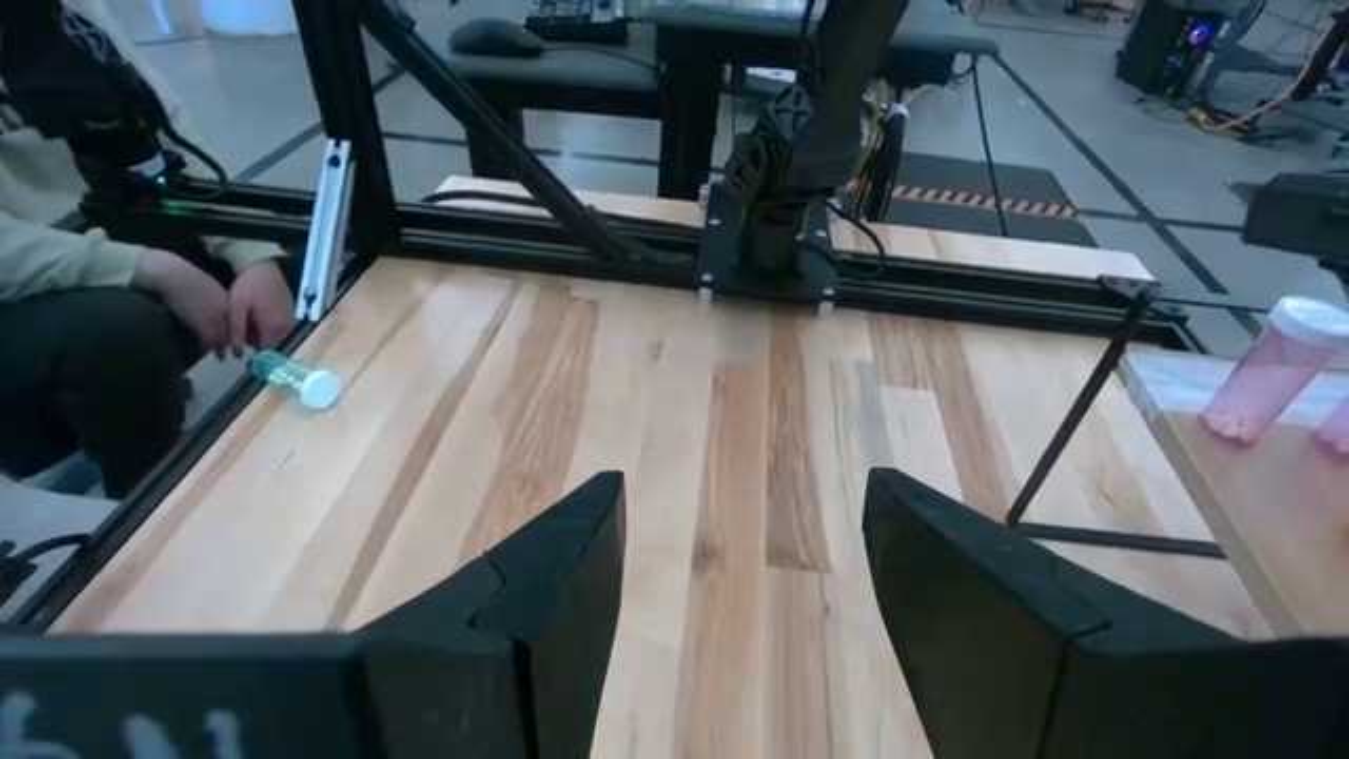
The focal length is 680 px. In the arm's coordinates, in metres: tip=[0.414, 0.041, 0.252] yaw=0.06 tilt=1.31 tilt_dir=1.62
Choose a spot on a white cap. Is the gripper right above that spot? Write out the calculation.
White cap: at (1310, 319)
Where the gripper would land: below the picture
Offset right in the picture: about 0.234 m
Offset up in the picture: about 0.149 m
Picture right, in the arm's axes = (cos(yaw), sin(yaw)) = (cos(0.06), sin(0.06)) = (0.998, 0.060)
Picture up, in the arm's axes = (-sin(yaw), cos(yaw)) = (-0.060, 0.998)
Move = offset right * picture right + offset up * picture up = 0.234 * (0.998, 0.060) + 0.149 * (-0.060, 0.998) = (0.225, 0.163) m
New position = tip + move = (0.414, 0.041) + (0.225, 0.163) = (0.639, 0.204) m
Length of the move = sqrt(0.225^2 + 0.163^2) = 0.278 m
Lined up (within 0.02 m)? 0.278 >= 0.02, so no
